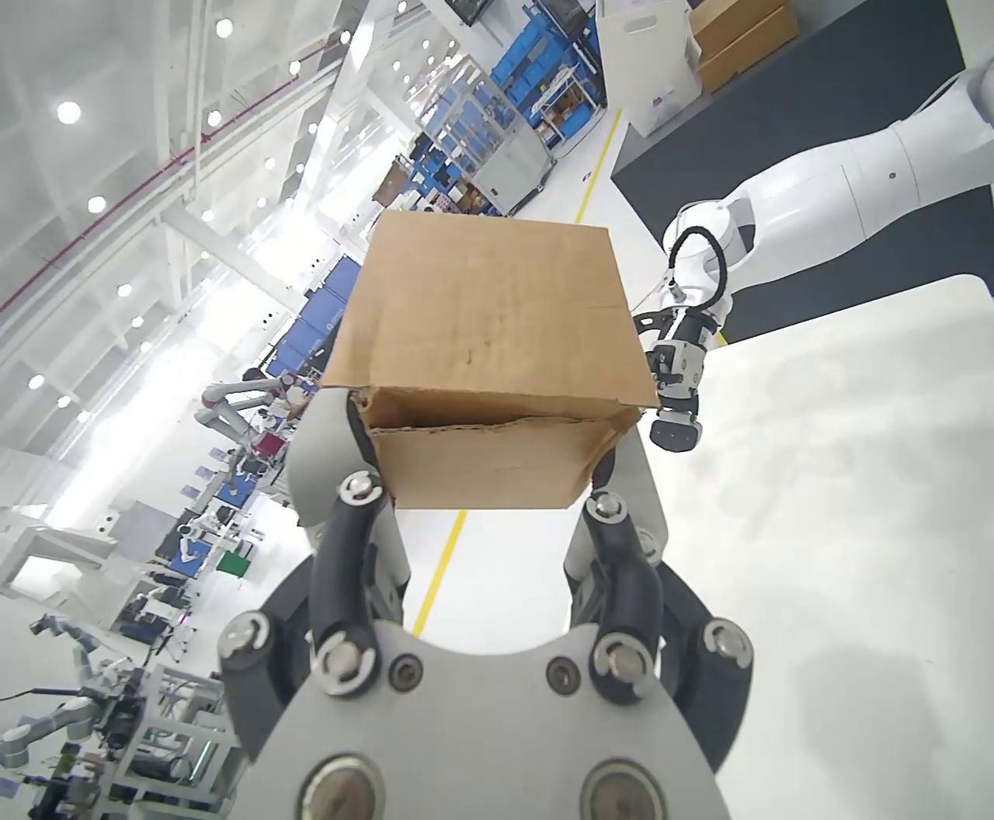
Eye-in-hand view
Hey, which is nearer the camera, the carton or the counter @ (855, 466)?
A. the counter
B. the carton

B.

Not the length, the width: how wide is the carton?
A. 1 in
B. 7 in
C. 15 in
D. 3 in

D.

